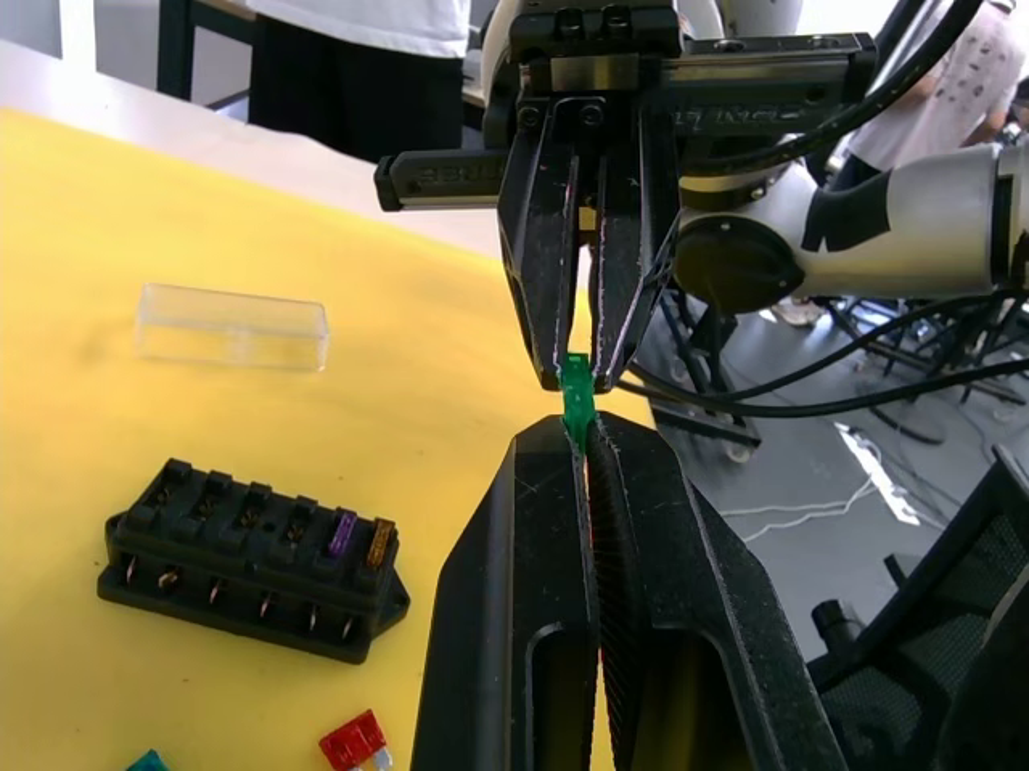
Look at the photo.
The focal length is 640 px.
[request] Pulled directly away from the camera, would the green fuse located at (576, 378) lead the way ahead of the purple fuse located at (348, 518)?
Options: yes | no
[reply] no
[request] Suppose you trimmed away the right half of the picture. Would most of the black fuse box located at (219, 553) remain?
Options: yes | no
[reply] yes
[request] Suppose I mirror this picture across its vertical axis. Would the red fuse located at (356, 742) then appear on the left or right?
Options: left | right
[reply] right
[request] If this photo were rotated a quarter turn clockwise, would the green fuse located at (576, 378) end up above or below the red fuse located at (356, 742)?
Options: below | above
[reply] below
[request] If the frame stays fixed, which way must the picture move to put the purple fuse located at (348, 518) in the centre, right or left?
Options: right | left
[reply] right
